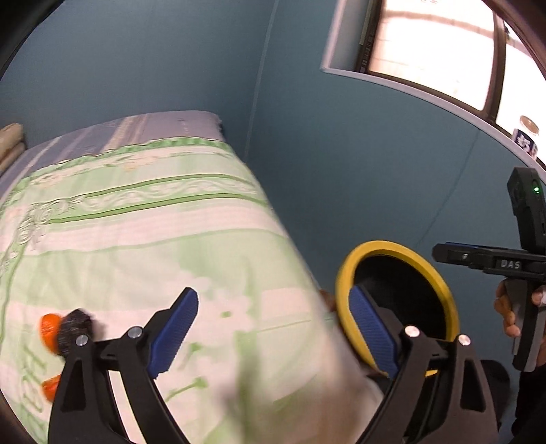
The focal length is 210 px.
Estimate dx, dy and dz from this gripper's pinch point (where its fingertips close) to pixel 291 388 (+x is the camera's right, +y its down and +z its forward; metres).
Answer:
(0.020, 0.133, 0.049)

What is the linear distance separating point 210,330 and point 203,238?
152 mm

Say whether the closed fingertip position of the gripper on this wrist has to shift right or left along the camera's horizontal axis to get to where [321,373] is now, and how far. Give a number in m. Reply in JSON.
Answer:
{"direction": "right", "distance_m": 0.056}

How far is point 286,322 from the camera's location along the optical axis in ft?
0.794

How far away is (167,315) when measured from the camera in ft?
0.270

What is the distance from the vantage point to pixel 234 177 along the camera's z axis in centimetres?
48.6

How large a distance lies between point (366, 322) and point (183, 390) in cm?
20.1

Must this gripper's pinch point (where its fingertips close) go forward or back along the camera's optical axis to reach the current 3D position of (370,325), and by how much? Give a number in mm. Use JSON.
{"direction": "back", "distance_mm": 45}

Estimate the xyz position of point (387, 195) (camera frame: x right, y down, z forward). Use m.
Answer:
(0.334, -0.106, 0.539)

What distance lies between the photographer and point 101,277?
0.785 ft

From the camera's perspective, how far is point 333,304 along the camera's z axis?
318 millimetres

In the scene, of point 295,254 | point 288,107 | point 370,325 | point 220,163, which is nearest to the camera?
point 370,325

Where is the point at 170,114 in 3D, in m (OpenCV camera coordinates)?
(-0.673, -0.771, 1.097)

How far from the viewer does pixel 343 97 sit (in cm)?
61.4

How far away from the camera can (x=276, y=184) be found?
123.5 centimetres

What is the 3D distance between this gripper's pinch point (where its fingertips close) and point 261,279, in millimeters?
156

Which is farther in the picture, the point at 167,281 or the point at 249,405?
the point at 167,281

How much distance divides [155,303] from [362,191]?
63.8 cm

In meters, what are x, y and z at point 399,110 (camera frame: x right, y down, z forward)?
(0.352, -0.340, 0.431)

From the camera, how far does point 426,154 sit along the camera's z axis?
0.396 metres

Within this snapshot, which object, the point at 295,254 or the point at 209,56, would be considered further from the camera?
the point at 209,56

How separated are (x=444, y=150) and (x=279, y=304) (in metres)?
0.496

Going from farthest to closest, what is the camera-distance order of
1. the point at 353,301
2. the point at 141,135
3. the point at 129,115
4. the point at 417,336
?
1. the point at 129,115
2. the point at 141,135
3. the point at 353,301
4. the point at 417,336

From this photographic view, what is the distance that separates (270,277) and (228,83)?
58.91 inches

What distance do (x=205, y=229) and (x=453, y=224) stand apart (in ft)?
1.749

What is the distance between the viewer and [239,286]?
270mm

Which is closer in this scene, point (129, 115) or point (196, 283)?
point (196, 283)
